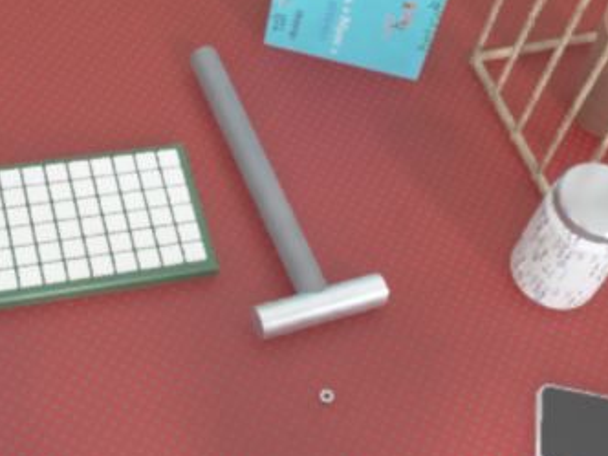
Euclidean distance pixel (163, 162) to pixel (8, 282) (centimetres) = 17.4
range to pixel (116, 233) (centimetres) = 93.8
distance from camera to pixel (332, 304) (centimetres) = 92.2
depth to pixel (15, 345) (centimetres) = 88.1
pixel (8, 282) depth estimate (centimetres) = 89.2
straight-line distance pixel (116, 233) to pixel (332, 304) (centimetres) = 18.6
